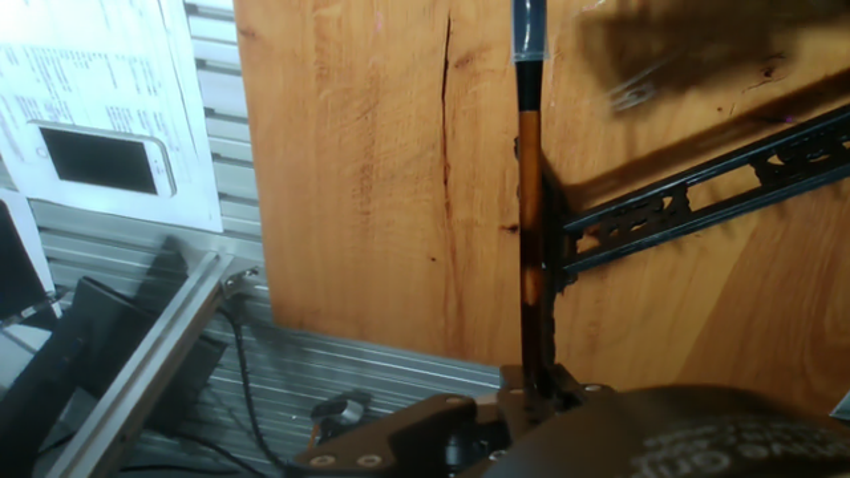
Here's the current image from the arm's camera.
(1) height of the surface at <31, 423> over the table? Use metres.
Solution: 0.222
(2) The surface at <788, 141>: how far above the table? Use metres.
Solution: 0.079
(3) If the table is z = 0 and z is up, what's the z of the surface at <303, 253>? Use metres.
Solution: 0.000
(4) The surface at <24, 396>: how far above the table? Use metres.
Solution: 0.217
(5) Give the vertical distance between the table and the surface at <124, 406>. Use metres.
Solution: 0.190
